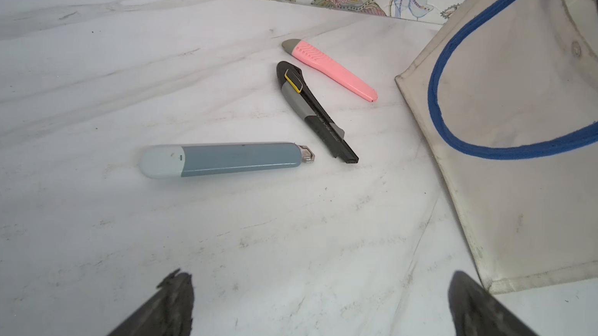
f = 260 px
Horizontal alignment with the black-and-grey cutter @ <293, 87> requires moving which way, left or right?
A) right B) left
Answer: B)
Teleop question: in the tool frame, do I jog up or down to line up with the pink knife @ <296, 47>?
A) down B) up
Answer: B)
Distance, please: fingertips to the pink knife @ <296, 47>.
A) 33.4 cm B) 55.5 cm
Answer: A)
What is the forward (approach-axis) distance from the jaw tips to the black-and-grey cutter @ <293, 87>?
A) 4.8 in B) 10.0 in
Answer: B)
